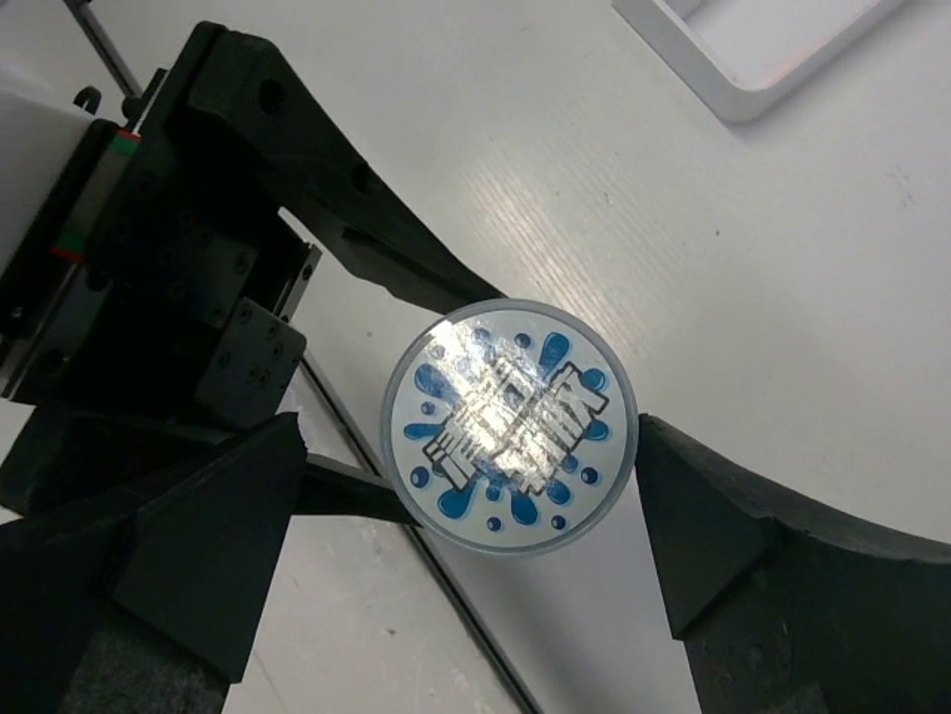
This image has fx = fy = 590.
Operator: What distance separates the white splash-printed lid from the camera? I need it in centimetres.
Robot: It's 14.4 centimetres away.
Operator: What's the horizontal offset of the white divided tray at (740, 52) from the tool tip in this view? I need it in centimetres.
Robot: Looks like 17.3 centimetres to the right.
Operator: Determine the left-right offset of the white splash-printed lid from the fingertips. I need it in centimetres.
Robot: I'd say 1.1 centimetres to the right.
